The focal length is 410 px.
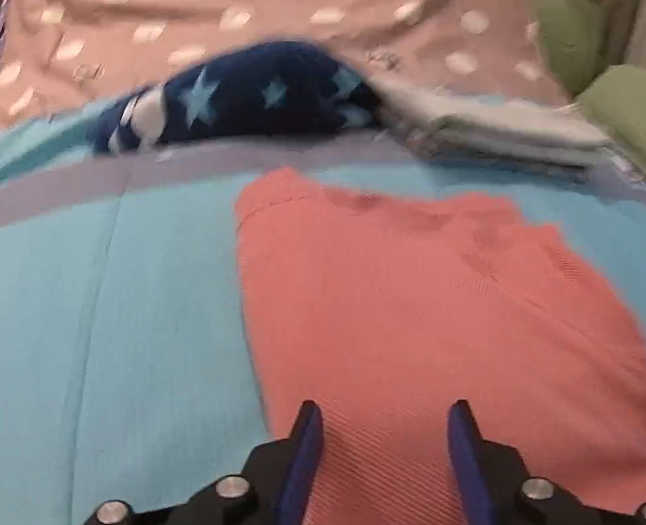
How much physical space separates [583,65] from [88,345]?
4.723 ft

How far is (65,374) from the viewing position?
0.177 m

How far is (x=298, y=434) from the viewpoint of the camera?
9.9cm

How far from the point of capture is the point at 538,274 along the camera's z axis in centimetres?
20.6

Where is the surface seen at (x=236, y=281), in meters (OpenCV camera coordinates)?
(-0.050, 0.010, 0.231)

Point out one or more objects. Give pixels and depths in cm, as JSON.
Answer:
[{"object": "bed", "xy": [49, 297], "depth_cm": 21.7}]

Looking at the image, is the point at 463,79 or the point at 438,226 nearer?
the point at 438,226

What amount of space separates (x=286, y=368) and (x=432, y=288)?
3.20 inches

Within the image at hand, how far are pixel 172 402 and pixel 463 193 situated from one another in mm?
264

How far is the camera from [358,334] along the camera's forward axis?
0.164 m

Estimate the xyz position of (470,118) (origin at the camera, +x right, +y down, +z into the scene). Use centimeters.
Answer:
(12.2, -12.7, 32.3)

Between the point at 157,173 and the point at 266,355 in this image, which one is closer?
the point at 266,355

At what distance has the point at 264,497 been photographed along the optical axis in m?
0.074

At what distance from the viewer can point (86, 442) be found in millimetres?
151

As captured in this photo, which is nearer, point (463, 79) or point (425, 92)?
point (425, 92)

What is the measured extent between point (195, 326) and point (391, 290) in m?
0.102

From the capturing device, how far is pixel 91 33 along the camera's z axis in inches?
29.50

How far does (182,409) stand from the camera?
0.169 m
